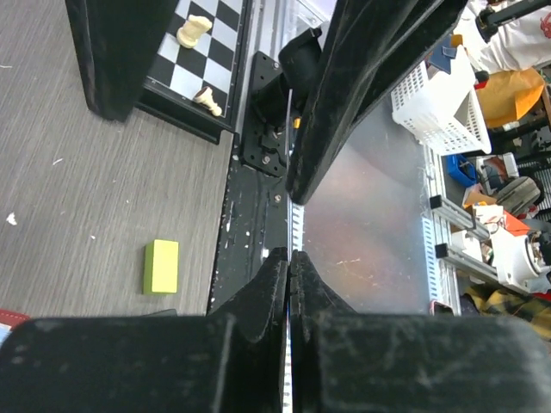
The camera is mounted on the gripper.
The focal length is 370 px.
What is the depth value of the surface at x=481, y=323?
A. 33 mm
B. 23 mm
A.
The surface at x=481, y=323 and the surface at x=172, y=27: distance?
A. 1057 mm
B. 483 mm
B.
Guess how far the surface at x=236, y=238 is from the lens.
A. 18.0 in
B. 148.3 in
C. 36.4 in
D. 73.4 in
A.
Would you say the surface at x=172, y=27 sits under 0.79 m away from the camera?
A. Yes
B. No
A.
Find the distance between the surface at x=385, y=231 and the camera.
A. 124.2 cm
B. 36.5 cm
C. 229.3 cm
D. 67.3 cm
D.
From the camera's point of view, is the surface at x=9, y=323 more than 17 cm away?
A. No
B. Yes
B.
